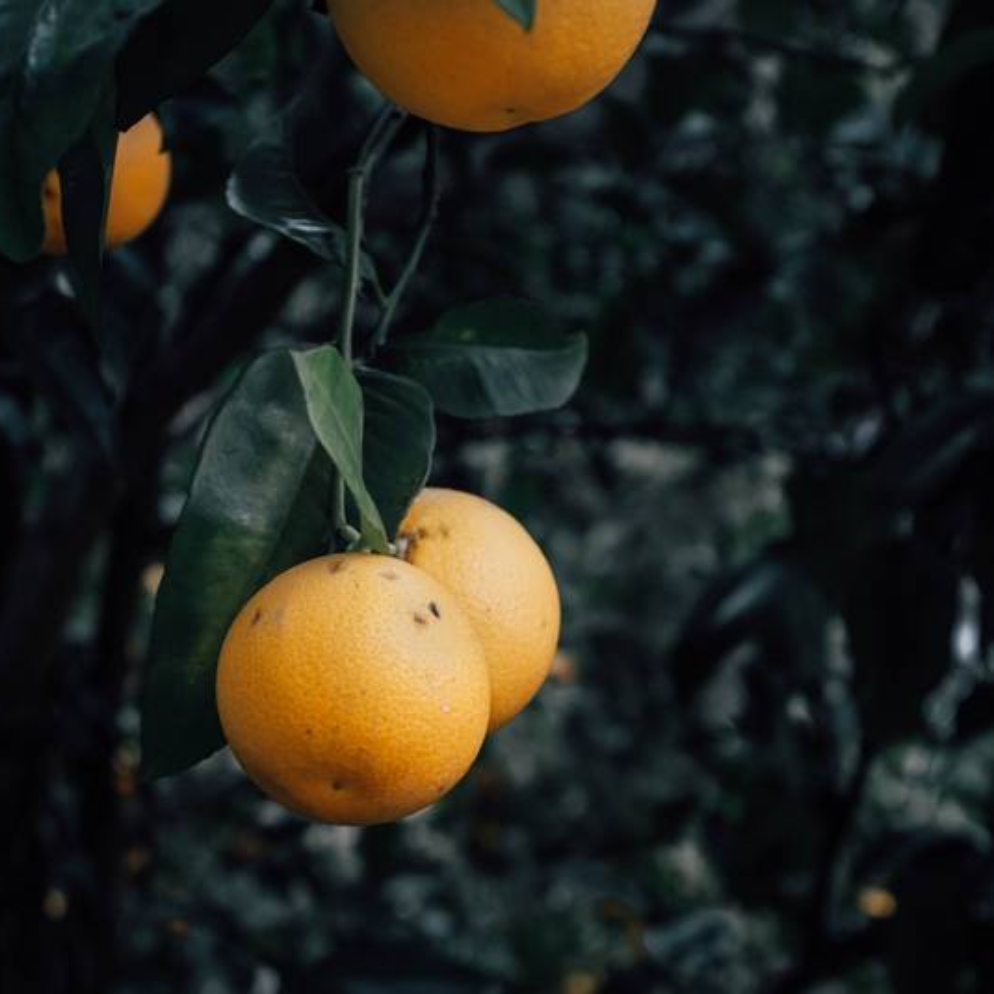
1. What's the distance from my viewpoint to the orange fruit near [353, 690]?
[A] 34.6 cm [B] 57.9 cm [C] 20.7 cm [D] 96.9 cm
B
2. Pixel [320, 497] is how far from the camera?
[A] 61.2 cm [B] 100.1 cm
A
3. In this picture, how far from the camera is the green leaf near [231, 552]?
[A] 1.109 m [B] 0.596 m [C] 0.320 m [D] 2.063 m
B
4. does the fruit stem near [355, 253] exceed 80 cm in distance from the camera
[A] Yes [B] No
B
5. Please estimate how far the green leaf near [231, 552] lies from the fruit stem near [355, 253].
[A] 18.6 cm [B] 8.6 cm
B
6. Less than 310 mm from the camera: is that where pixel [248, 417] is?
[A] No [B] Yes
A
